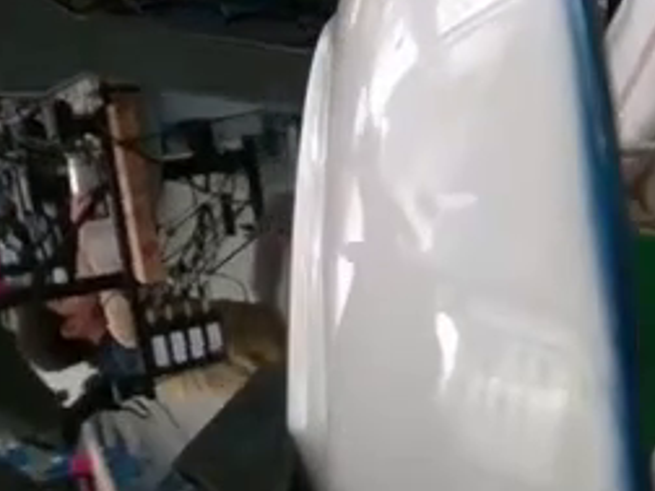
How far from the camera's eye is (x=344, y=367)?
80 mm

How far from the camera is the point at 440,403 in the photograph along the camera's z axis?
68 millimetres

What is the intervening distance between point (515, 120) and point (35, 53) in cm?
44.3

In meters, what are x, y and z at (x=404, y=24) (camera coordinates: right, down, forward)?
(0.007, -0.021, 0.080)

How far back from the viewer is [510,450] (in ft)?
0.202

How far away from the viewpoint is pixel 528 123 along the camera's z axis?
0.064 meters

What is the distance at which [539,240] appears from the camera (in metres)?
0.062

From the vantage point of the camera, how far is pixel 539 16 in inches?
2.55

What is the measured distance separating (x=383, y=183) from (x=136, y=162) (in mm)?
1791

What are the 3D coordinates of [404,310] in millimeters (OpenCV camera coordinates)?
(6, 6, 74)

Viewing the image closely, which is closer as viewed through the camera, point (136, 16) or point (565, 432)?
point (565, 432)

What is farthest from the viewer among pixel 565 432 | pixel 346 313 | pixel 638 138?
pixel 638 138

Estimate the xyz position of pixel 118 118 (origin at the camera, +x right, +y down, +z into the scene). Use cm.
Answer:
(-44.5, -27.0, 177.4)

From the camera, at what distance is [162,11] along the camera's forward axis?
0.471 meters

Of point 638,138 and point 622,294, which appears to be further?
point 638,138

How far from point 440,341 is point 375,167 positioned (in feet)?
0.063

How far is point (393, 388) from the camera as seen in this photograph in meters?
0.074

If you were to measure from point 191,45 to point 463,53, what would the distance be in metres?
0.410

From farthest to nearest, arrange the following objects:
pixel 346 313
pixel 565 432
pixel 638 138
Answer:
1. pixel 638 138
2. pixel 346 313
3. pixel 565 432

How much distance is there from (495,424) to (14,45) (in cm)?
45.1

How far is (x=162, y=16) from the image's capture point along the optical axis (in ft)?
1.523

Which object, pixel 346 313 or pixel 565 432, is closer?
pixel 565 432

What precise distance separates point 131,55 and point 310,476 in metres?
0.417
